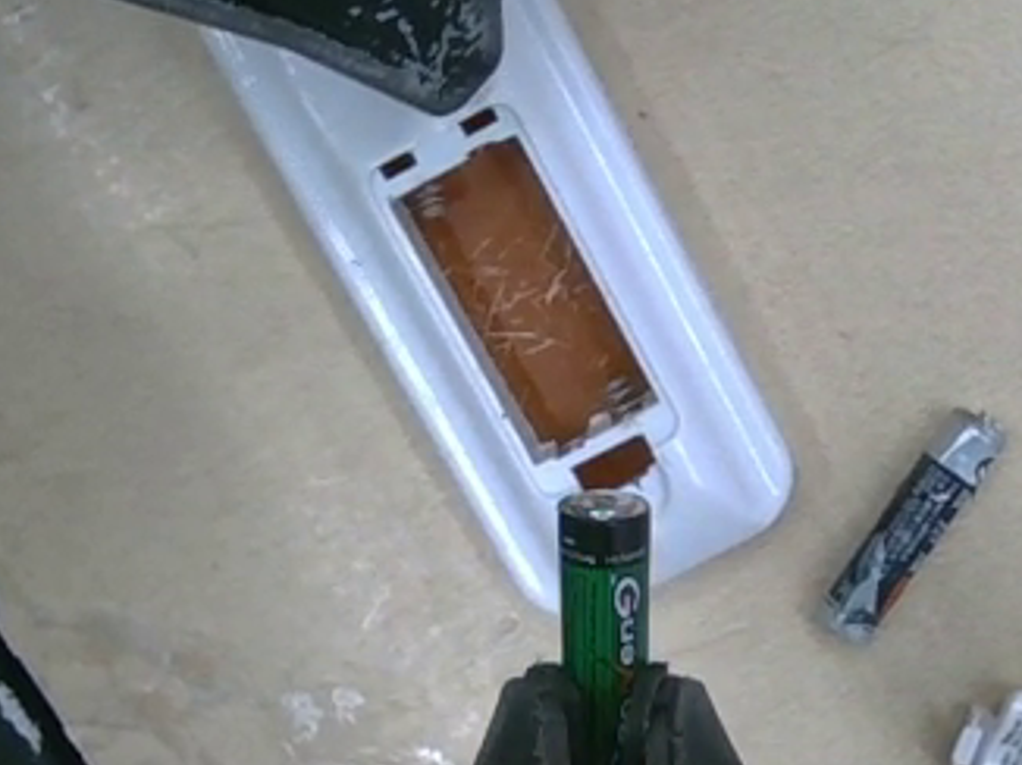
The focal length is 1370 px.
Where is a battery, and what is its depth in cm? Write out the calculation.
Location: (964, 449)
Endpoints: (837, 634), (986, 417)
Size in pixels = √((986 − 837)² + (634 − 417)²) = 263 px
Actual size ≈ 4.3 cm
Distance from the camera = focal length × actual size / size in pixels = 1370 × 4.3 / 263 = 22.4 cm
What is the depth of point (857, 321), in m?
0.226
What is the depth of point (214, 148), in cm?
22.5
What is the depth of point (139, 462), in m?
0.233
